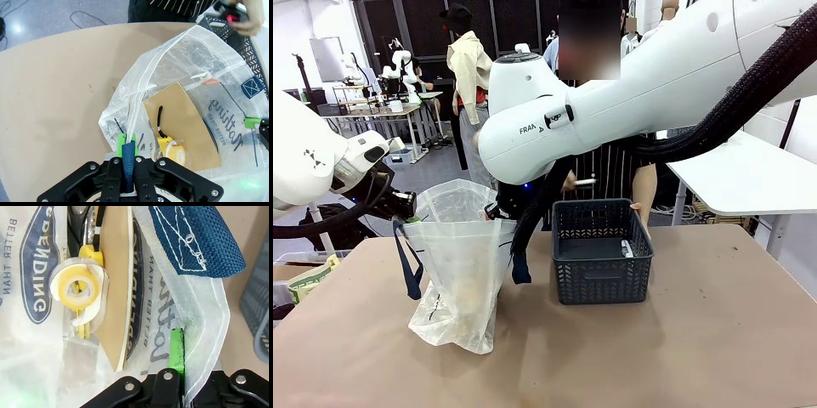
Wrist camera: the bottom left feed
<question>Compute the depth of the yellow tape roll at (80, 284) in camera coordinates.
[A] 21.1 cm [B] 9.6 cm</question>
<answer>[A] 21.1 cm</answer>
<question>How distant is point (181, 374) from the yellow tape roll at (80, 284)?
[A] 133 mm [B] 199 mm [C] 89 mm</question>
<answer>[A] 133 mm</answer>
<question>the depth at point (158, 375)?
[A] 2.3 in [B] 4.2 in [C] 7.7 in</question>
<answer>[B] 4.2 in</answer>
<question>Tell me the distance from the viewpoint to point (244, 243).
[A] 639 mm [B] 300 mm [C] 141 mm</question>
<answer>[B] 300 mm</answer>
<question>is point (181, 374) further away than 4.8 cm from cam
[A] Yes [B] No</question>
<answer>[A] Yes</answer>
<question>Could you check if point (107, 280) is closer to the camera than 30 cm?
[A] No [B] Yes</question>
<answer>[B] Yes</answer>
